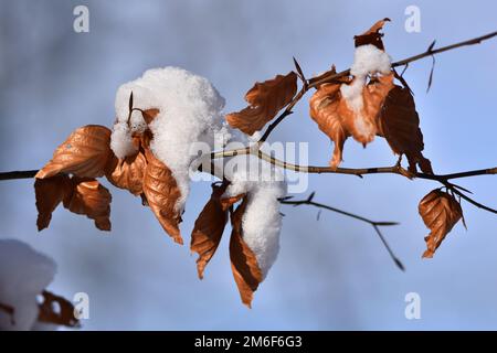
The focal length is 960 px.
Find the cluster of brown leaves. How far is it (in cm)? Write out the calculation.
Location: (151, 191)
Edge pixels: (52, 158), (255, 259)
Apparent span = √((255 - 52)² + (259 - 158)²) = 227 px
Physical span ≈ 13.5 cm
Distance from the camera = focal length · physical span / apparent span = 960 · 13.5 / 227 = 57.1 cm
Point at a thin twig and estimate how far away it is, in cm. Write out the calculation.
Location: (349, 215)
Edge pixels: (282, 199), (403, 265)
Apparent span = √((403 - 282)² + (265 - 199)²) = 138 px
Physical span ≈ 8.3 cm
Distance from the camera = focal length · physical span / apparent span = 960 · 8.3 / 138 = 57.7 cm
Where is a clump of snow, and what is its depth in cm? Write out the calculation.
Location: (210, 129)
Edge pixels: (137, 81), (278, 246)
Apparent span = √((278 - 137)² + (246 - 81)²) = 217 px
Physical span ≈ 13.1 cm
Distance from the camera = focal length · physical span / apparent span = 960 · 13.1 / 217 = 58.0 cm
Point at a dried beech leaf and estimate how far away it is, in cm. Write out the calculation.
Location: (243, 258)
Edge pixels: (236, 207), (250, 307)
Apparent span = √((250 - 236)² + (307 - 207)²) = 101 px
Physical span ≈ 5.9 cm
Distance from the camera = focal length · physical span / apparent span = 960 · 5.9 / 101 = 56.1 cm
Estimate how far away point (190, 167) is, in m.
0.562
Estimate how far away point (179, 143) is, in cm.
56.0
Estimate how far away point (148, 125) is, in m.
0.570
